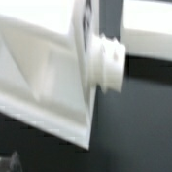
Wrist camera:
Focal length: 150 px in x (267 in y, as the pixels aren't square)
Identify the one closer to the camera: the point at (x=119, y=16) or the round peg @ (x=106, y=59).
the round peg @ (x=106, y=59)
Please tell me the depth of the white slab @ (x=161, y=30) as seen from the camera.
6.3 in
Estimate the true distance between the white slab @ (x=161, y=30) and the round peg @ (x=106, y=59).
3.3 in
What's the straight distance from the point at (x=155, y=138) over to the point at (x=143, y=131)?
0.5 in
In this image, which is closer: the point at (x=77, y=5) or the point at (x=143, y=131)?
the point at (x=77, y=5)
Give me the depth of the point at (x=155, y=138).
6.4 in
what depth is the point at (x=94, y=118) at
6.9 in
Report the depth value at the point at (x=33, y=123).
7.1 in
